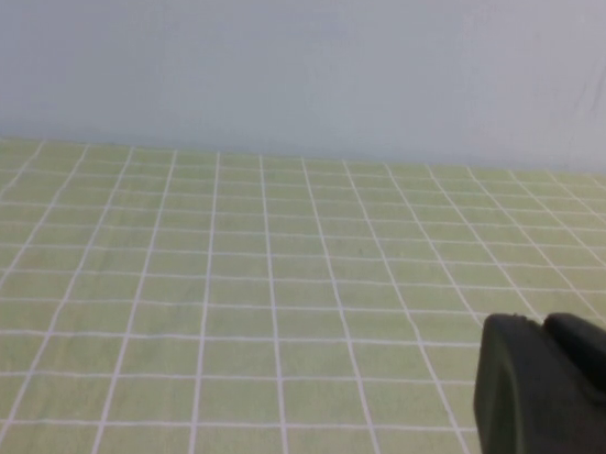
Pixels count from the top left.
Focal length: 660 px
1. What's the depth to pixel <396, 447>?
37.0 cm.
2. Let me know the depth of pixel <216, 376>.
41.4 cm.
3. Between pixel <300, 50> and pixel <158, 286>, what's closest to the camera?
Pixel <158, 286>.
4. depth of pixel <598, 0>
75.4 cm.
